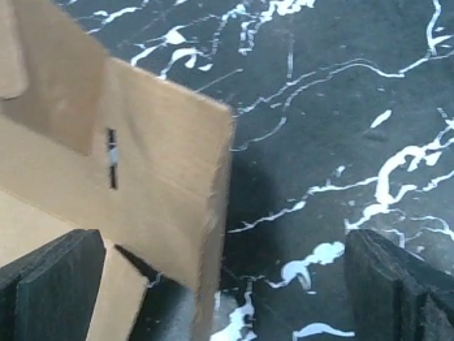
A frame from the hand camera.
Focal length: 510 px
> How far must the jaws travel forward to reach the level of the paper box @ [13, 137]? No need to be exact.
8 cm in the pointing direction.
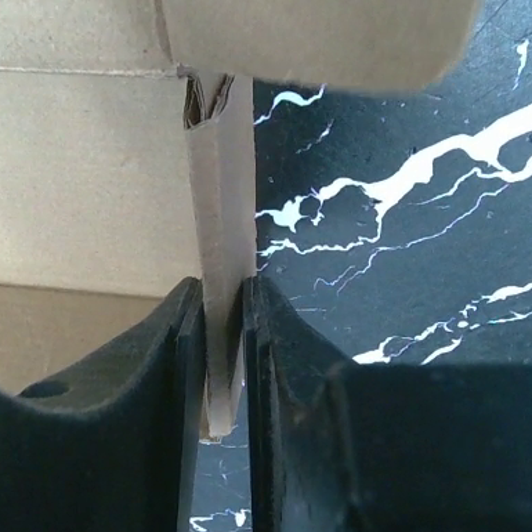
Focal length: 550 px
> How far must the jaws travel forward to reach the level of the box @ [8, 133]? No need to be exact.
3 cm in the pointing direction.
